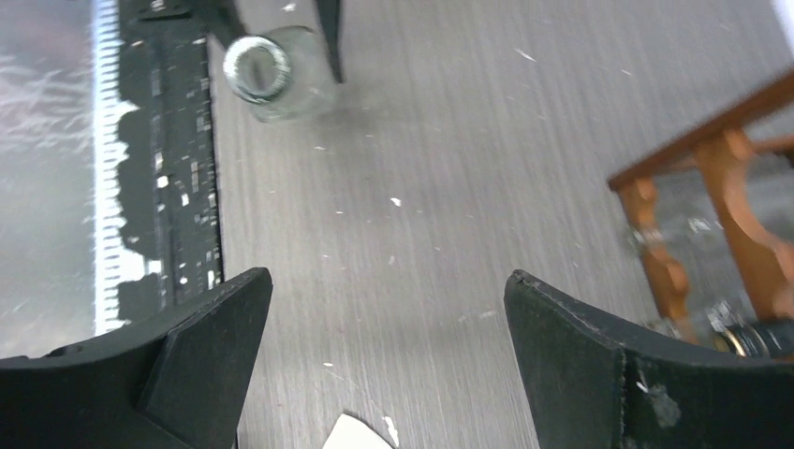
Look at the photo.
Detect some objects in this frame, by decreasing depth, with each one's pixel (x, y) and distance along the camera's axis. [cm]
- wooden wine rack: [719, 147], 30.9 cm
- glass bottle: [774, 339], 27.1 cm

